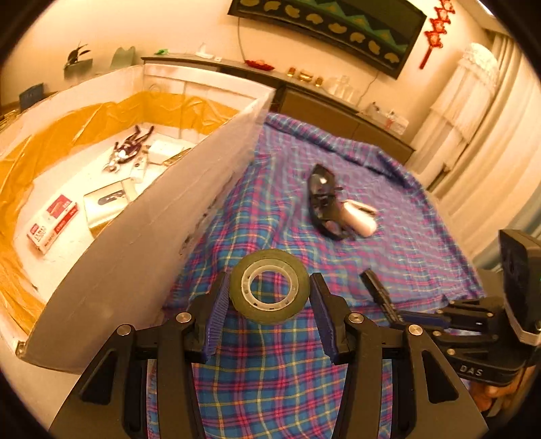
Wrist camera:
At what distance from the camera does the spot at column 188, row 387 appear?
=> 1.7 in
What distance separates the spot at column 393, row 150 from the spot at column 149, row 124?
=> 69.3 in
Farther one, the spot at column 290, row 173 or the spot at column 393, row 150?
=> the spot at column 393, row 150
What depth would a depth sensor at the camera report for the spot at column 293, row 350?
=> 6.3 in
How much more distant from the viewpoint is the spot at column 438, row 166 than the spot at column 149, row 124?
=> 42.7 in
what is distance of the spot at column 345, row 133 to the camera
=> 55.3 in
